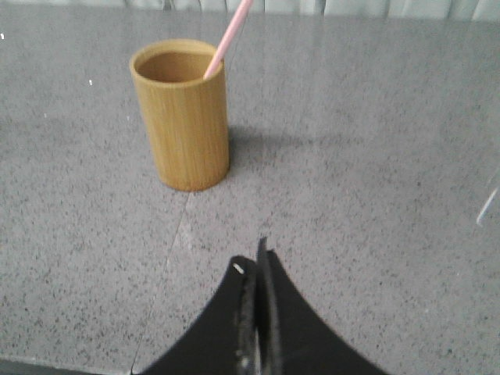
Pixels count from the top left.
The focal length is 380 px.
Input: What's the minimum gripper opening that fits around the bamboo cylinder? Tell me briefly.
Output: The bamboo cylinder has a width of 7.7 centimetres.
Input: How far away does the bamboo cylinder sit from the point where this was shot? Answer in a sentence.
Output: From the lens, the bamboo cylinder is about 32.1 centimetres away.
Input: Next: overall length of the bamboo cylinder. Tell me briefly.
Output: At its longest, the bamboo cylinder measures roughly 14.7 centimetres.
Input: What's the depth to the pale pink chopstick? Answer in a sentence.
Output: From where the picture was taken, the pale pink chopstick is about 31.7 centimetres away.
Input: How far apart are the pale pink chopstick at (x=226, y=37) and the bamboo cylinder at (x=183, y=105) in real space, point to point? Answer in a sentence.
Output: Going straight from the pale pink chopstick at (x=226, y=37) to the bamboo cylinder at (x=183, y=105) covers 6.6 centimetres.
